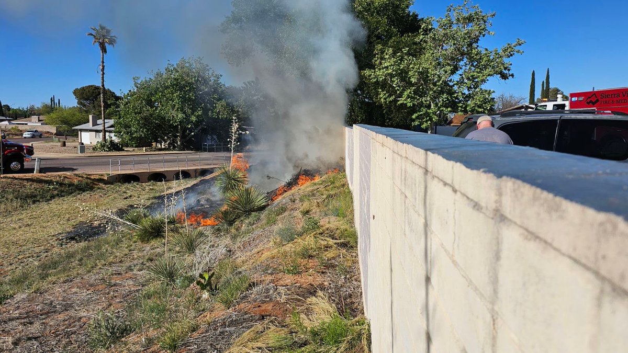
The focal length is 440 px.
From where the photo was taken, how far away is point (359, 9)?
19.5 metres

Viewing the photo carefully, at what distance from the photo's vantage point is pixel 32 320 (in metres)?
6.70

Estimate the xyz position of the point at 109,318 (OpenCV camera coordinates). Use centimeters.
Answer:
(-274, 190, 589)

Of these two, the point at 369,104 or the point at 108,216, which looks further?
the point at 369,104

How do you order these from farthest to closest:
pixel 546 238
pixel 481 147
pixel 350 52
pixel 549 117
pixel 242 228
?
pixel 350 52 → pixel 242 228 → pixel 549 117 → pixel 481 147 → pixel 546 238

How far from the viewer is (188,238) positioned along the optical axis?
30.7ft

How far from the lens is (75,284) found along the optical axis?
849cm

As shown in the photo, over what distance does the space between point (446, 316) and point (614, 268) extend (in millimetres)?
801

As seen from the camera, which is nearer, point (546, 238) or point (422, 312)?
point (546, 238)

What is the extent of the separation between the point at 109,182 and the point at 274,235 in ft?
57.3

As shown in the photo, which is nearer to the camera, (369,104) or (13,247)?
(13,247)

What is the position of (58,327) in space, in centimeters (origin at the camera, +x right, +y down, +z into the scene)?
(-362, 214, 623)

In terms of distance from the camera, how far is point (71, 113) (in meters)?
75.6

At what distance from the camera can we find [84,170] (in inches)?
979

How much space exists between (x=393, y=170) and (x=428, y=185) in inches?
38.2

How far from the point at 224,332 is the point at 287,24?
50.6 feet

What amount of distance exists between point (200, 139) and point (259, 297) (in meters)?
41.2

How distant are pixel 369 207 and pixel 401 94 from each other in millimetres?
11057

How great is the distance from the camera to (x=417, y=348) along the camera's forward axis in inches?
65.6

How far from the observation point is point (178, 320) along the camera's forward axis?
538 cm

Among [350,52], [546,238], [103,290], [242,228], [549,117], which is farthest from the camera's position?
[350,52]

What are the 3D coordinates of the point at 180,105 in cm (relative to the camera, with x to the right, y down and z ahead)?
(-1170, -623, 3844)

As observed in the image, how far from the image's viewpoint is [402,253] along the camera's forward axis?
207 cm
